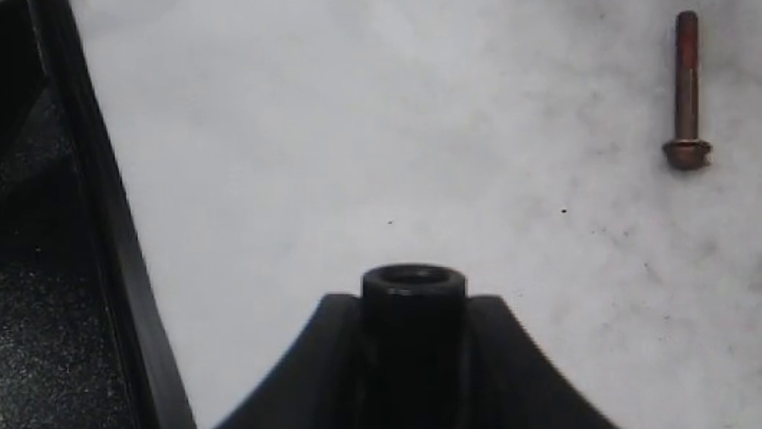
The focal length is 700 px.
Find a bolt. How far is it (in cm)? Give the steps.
Pixel: (686, 91)
Edge pixels: (687, 10), (687, 171)
Size in pixels = 171 − 10 = 161 px
True size ≈ 7.9 cm
Distance = focal length × true size ÷ size in pixels = 700 × 7.9 ÷ 161 = 34.3 cm
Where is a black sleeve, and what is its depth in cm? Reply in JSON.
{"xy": [412, 378], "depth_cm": 10.5}
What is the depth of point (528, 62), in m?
0.345
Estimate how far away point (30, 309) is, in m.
0.329
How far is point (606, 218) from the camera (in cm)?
31.9
